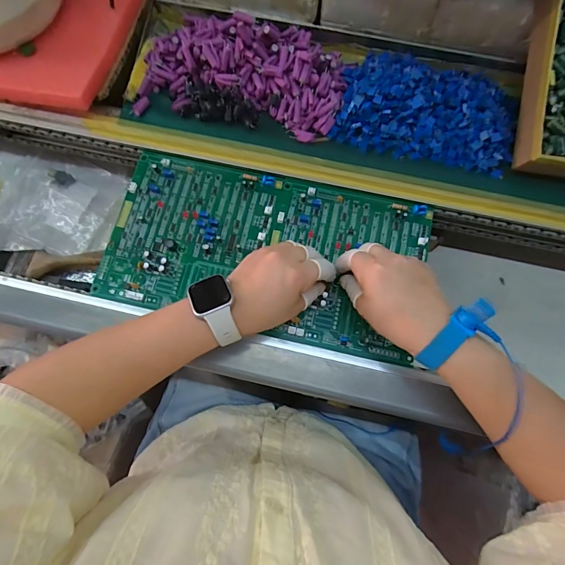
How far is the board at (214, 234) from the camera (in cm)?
42.1
